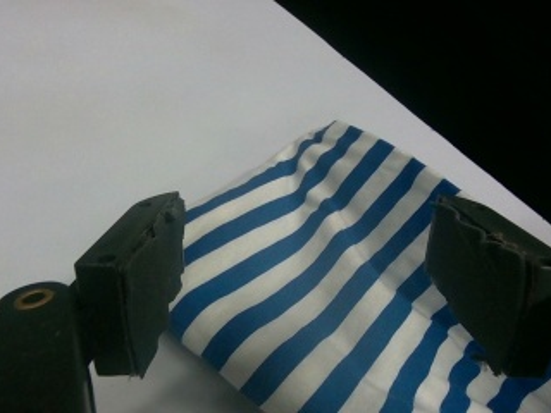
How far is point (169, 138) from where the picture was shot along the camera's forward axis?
0.233 m

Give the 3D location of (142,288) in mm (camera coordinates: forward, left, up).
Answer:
(74, 26, -16)

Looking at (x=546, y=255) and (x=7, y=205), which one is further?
(x=7, y=205)

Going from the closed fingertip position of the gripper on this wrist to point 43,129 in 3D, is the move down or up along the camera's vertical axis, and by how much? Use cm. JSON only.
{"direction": "up", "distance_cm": 5.0}

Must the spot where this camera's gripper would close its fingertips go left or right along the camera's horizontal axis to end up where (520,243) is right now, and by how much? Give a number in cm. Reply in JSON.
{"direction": "right", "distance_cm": 4.1}

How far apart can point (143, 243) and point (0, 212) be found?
0.130 metres

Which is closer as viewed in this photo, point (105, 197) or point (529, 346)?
point (529, 346)

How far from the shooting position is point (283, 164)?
236 mm

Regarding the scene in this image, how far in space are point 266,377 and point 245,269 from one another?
0.051 metres

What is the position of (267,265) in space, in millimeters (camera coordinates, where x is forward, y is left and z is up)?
(182, 4, -29)

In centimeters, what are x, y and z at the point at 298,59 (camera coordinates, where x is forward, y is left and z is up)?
(36.8, -2.3, 14.5)

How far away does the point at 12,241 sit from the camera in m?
0.158

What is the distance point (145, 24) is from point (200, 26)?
5.3 cm

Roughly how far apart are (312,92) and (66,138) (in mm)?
208

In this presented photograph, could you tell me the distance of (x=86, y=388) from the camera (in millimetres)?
50

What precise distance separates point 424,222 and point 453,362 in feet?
0.236

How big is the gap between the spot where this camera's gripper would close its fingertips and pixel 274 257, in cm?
7.6

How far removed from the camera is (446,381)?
0.178 metres

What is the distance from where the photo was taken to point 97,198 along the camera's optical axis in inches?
7.36

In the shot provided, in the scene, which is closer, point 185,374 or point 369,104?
point 185,374

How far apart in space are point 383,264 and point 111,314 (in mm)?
161

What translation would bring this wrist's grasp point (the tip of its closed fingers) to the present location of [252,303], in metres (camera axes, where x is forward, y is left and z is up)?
(0.050, 0.019, -0.035)

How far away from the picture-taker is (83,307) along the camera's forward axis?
0.222ft

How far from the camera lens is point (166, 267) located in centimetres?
8.7

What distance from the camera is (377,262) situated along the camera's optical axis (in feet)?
0.663

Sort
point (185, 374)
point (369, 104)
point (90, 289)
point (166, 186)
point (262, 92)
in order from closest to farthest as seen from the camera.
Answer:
point (90, 289) → point (185, 374) → point (166, 186) → point (262, 92) → point (369, 104)

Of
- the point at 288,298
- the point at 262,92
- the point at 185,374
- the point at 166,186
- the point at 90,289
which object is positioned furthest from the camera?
the point at 262,92
